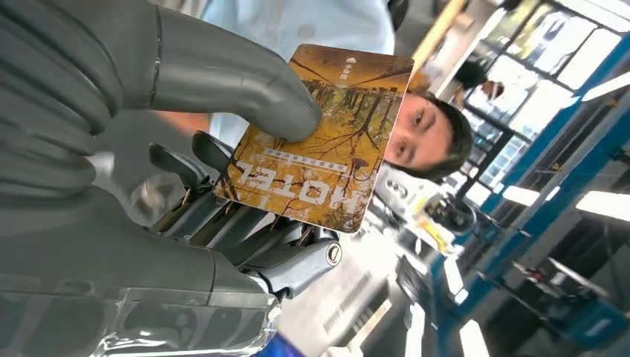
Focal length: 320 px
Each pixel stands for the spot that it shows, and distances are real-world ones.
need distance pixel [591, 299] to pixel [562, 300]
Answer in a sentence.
A string stretched from pixel [591, 299] to pixel [562, 300] would measure 0.13 meters.
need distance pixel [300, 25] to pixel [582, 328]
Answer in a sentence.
A string stretched from pixel [300, 25] to pixel [582, 328] would measure 1.81 meters.
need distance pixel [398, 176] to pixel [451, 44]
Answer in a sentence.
A string stretched from pixel [398, 176] to pixel [451, 44] would measure 1.43 meters.
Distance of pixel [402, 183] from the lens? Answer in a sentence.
The distance between the lens and pixel [402, 183] is 1.75 meters.
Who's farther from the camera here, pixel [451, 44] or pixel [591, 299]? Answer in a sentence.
Checking pixel [451, 44] against pixel [591, 299], the farther from the camera turns out to be pixel [451, 44].
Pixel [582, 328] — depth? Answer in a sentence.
The depth at pixel [582, 328] is 1.47 meters.
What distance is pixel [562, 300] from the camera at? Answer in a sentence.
Measured from the camera, pixel [562, 300] is 1.59 meters away.
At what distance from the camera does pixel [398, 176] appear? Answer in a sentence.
Pixel [398, 176] has a depth from the camera of 1.75 meters.
